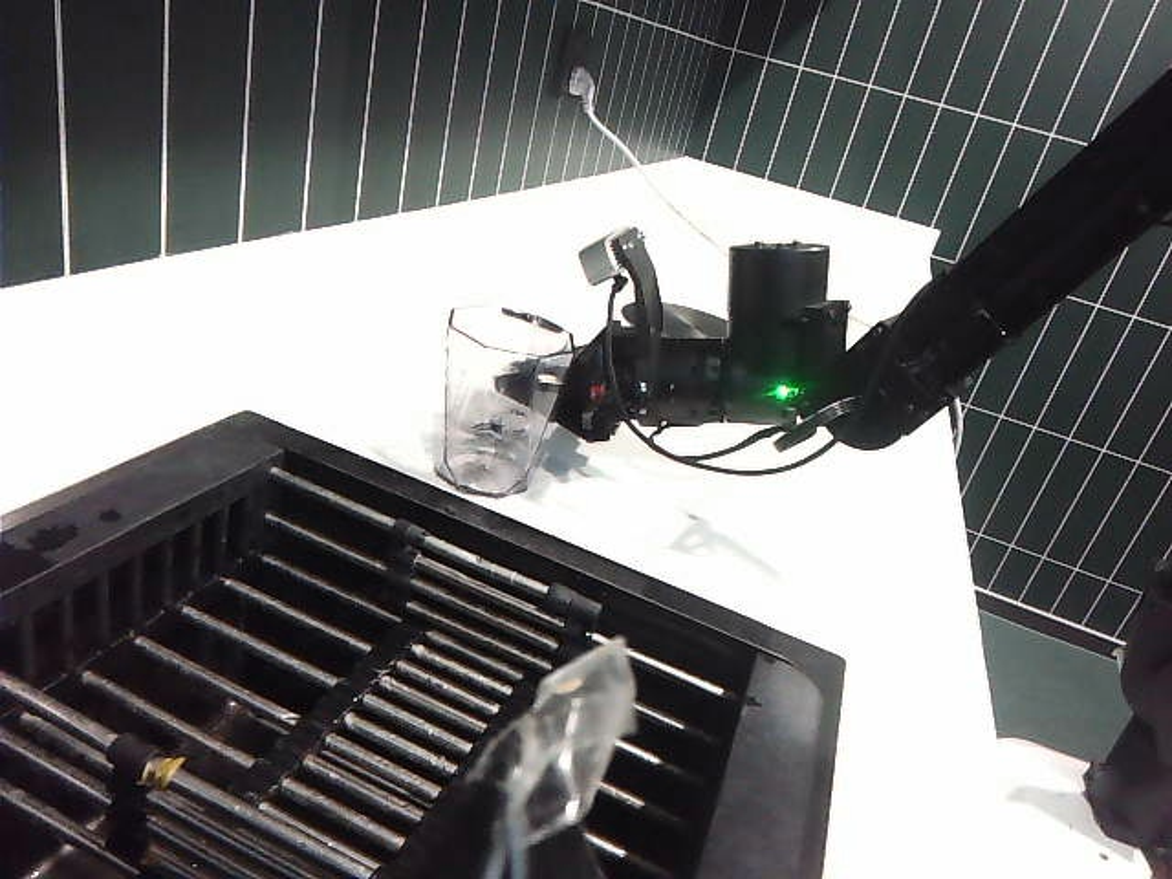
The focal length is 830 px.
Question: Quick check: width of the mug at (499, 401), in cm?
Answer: ~6.4cm

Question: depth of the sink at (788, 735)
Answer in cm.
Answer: ~38.7cm

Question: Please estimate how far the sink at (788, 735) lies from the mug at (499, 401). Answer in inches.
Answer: ~9.4in

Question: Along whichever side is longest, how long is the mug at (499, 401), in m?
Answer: ~0.116m

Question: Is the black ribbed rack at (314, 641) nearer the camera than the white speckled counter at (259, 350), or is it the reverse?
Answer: the black ribbed rack

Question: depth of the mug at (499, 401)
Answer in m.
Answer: ~0.486m

